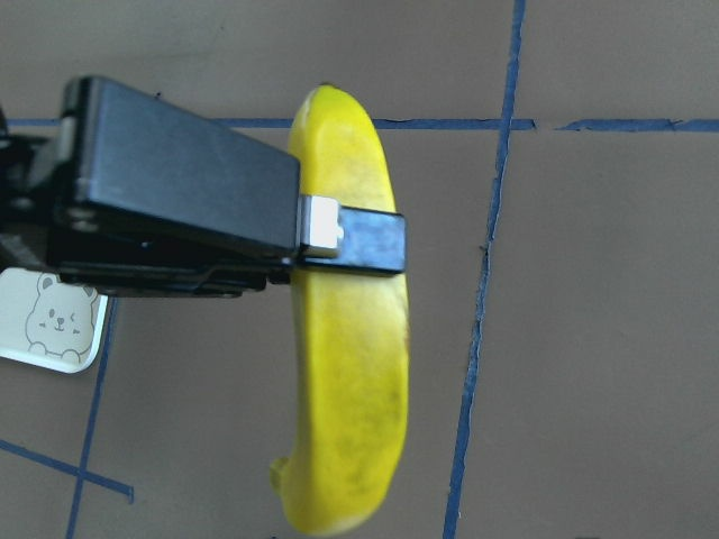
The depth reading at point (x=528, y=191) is 0.435 meters.
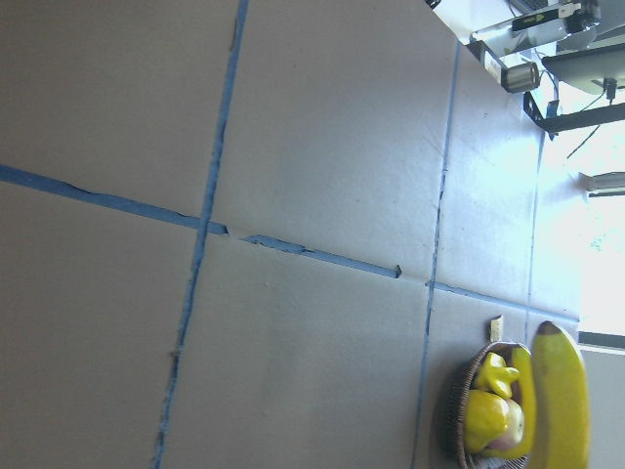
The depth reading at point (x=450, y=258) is 0.708 meters.
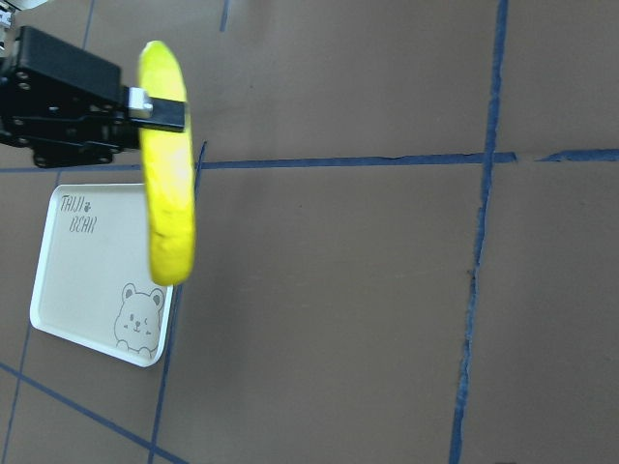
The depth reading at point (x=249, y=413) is 0.536 meters.
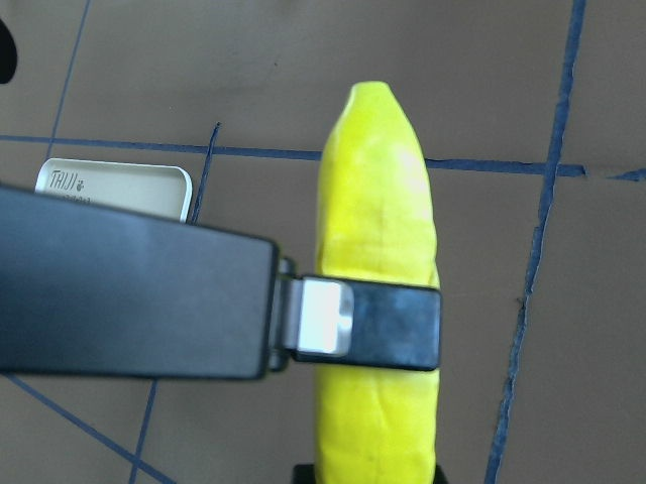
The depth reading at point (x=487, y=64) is 0.422 meters.
